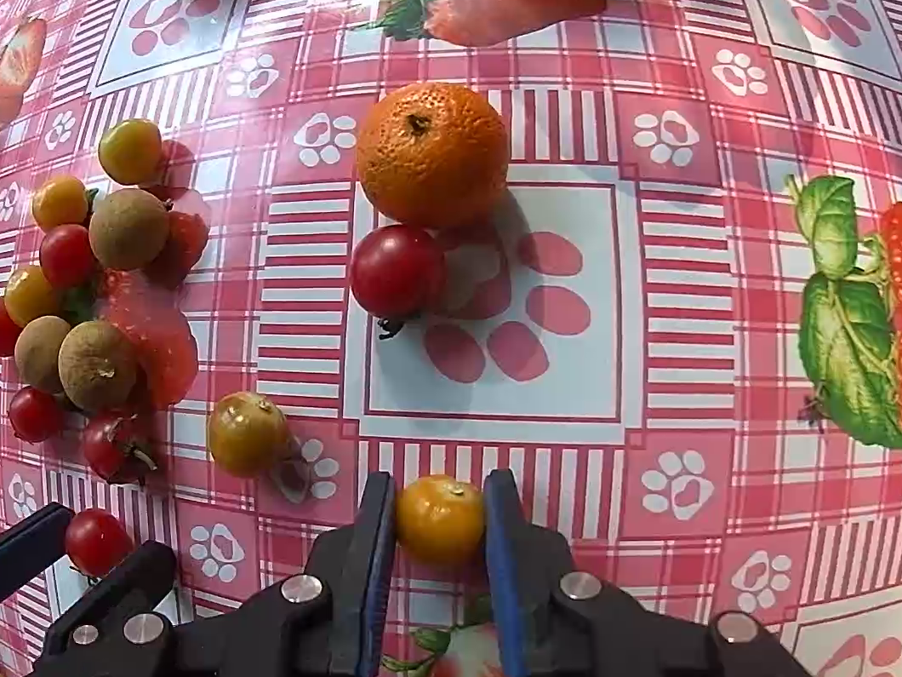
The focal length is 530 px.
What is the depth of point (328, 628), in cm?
7.1
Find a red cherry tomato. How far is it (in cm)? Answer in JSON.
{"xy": [97, 542], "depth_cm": 11.2}
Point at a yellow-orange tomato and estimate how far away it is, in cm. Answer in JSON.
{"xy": [442, 519], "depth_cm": 10.2}
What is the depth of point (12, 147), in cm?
14.5
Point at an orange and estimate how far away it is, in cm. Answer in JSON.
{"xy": [432, 151], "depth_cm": 10.3}
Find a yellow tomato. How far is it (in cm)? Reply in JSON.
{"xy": [59, 204], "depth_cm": 12.9}
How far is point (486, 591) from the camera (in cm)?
11.4
